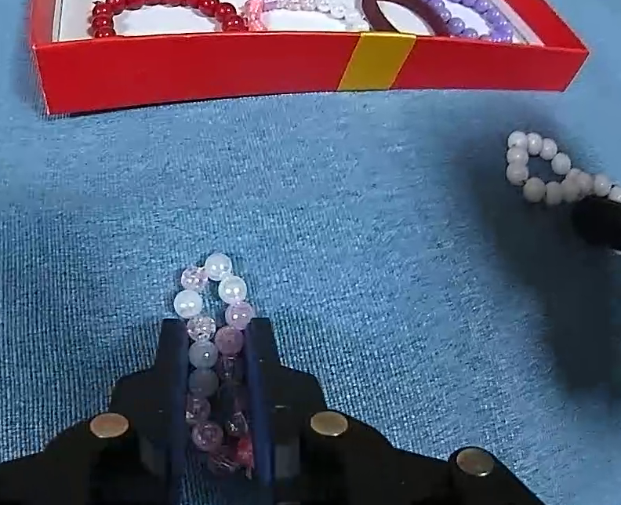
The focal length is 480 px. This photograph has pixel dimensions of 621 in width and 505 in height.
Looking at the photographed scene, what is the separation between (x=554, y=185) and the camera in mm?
182

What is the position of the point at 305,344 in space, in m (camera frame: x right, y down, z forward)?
(-0.001, 0.026, 0.132)

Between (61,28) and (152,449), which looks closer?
(152,449)

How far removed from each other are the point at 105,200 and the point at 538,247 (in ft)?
0.51

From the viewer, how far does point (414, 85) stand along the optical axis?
0.638 ft

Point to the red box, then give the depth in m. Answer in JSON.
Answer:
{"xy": [288, 63], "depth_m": 0.162}

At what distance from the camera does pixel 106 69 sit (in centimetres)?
13.8

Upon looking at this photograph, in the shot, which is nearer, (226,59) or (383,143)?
(226,59)

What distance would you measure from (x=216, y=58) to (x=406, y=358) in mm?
113

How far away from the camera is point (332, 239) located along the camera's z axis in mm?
151

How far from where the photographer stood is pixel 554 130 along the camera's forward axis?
213 millimetres

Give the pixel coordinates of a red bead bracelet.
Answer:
[166,5]

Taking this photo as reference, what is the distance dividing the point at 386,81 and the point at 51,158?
0.436 feet

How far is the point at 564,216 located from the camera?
0.18 metres

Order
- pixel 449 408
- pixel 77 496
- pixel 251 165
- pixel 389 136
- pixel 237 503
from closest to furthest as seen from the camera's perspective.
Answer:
pixel 77 496, pixel 237 503, pixel 449 408, pixel 251 165, pixel 389 136

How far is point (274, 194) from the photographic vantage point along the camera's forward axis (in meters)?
0.15

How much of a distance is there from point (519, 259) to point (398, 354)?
6.4 centimetres

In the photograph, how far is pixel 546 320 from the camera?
6.16 inches

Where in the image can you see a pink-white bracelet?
(309,3)

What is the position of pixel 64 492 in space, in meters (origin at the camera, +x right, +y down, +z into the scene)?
(-0.034, 0.037, 0.059)

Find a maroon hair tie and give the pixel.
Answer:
(397, 8)
